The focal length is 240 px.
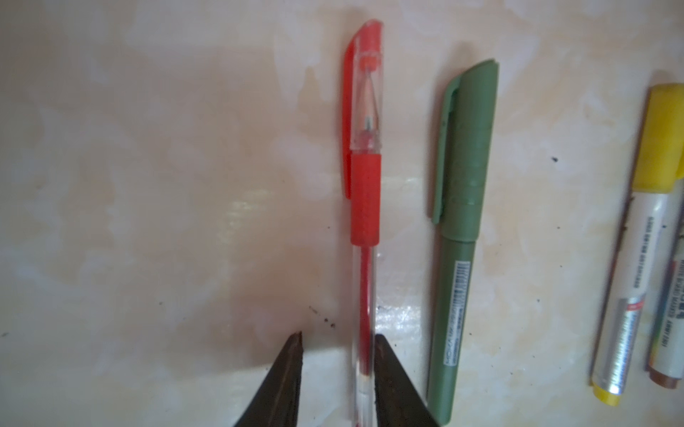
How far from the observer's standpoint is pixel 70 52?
0.071m

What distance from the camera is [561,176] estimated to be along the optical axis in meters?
0.104

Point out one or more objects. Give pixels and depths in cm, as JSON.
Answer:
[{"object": "red pen", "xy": [364, 200], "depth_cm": 8.1}]

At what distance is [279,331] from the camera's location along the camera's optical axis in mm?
96

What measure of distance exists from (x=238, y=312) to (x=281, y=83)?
8.0 cm

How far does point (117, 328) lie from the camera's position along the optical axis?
0.282 ft

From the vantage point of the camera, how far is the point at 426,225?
0.098m

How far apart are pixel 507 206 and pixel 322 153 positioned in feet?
0.268

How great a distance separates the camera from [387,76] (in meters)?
0.086

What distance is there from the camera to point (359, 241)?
8.4cm

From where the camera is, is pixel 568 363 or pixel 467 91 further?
pixel 568 363

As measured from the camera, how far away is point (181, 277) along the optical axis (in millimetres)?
87

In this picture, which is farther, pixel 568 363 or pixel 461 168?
pixel 568 363

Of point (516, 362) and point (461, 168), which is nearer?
point (461, 168)

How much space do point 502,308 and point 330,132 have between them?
10.8 centimetres

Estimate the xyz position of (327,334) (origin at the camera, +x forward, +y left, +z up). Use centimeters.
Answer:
(9.9, 0.4, -4.9)

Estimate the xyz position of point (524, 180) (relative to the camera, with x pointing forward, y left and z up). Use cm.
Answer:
(10.1, -8.0, 1.1)

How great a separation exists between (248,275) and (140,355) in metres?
0.048
